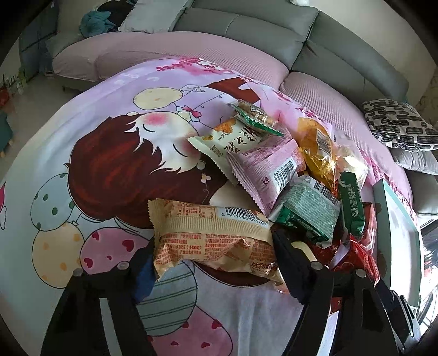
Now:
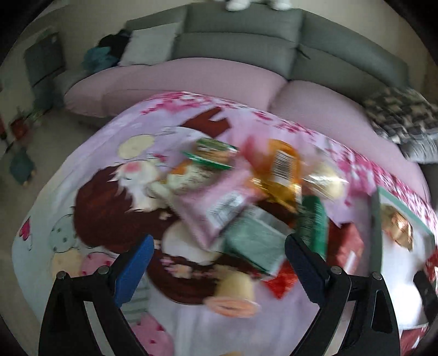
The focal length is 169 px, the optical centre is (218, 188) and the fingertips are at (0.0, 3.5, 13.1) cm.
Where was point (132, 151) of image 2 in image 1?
[154, 102]
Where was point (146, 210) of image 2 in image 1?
[179, 170]
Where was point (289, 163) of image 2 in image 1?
[326, 141]
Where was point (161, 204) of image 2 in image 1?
[197, 164]
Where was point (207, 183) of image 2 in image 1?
[261, 144]
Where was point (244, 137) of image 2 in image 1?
[274, 111]
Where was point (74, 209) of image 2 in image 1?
[71, 166]
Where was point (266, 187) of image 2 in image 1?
[314, 158]
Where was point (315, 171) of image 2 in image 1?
[345, 153]
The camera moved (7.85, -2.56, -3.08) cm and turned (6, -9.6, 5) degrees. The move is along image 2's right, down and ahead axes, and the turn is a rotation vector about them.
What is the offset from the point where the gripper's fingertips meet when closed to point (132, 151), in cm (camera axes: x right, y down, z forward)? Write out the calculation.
Same point in image 1: (154, 102)
Lens distortion: significant, but it mostly cancels in the depth
With the camera's turn undone = (154, 102) rotated by (-6, 9.6, -5) degrees = (181, 131)
Parallax in x = 181 - 132 = 49 px
Pixels from centre = 181 - 218 = -37 px
Depth = (focal length · move right - pixels from centre · move ahead) / parallax = (169 · 7.85 - (-37) · (-3.08)) / 49 = (1326.65 - 113.96) / 49 = 1212.69 / 49 = 24.7 cm
Right of the camera ≈ -14.2 cm
Down from the camera ≈ -6.2 cm
Offset = (right, down, depth) - fingertips = (-14.2, -6.2, 24.7) - (0.0, 3.5, 13.1) = (-14.2, -9.7, 11.6) cm
Between the fingers? no
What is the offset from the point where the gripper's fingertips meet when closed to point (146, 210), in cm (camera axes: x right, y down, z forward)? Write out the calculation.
Same point in image 1: (179, 170)
Lens distortion: too large to triangulate
Depth by eye ≈ 19.3 cm
Right of the camera ≈ -8.9 cm
Down from the camera ≈ 2.7 cm
Offset = (right, down, depth) - fingertips = (-8.9, 2.7, 19.3) - (0.0, 3.5, 13.1) = (-8.9, -0.8, 6.2) cm
Between the fingers? no
